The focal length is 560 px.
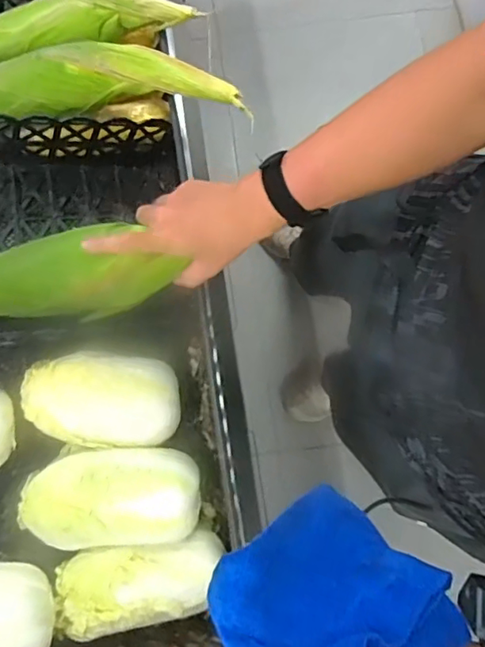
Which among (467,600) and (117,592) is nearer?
(467,600)

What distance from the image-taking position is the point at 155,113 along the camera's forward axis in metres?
0.710

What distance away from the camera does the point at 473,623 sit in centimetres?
40.0

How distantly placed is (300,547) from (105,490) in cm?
21.8

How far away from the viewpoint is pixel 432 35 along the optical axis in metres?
1.531

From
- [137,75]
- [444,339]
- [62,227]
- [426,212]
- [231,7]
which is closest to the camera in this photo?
[444,339]

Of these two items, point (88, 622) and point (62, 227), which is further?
point (62, 227)

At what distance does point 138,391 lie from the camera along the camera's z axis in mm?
597

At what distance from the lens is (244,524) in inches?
26.37

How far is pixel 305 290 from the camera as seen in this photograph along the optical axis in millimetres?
1415

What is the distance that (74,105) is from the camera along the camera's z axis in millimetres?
608

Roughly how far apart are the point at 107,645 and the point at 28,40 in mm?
658

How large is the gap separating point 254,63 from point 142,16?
0.950m

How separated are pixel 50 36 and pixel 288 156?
0.350m

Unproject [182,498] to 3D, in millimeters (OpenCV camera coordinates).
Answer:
(-62, 171, 596)

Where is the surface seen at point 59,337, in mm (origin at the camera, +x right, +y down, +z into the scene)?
(-220, 12, 672)

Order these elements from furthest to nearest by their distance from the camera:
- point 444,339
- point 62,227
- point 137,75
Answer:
1. point 62,227
2. point 137,75
3. point 444,339

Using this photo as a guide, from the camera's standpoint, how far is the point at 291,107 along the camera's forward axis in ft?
4.926

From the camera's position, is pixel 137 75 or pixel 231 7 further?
pixel 231 7

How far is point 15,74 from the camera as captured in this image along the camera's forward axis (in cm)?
57.9

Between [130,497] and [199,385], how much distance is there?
190mm

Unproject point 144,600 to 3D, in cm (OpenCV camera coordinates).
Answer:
(-9.8, 26.7, 59.4)

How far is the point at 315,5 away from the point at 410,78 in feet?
4.531
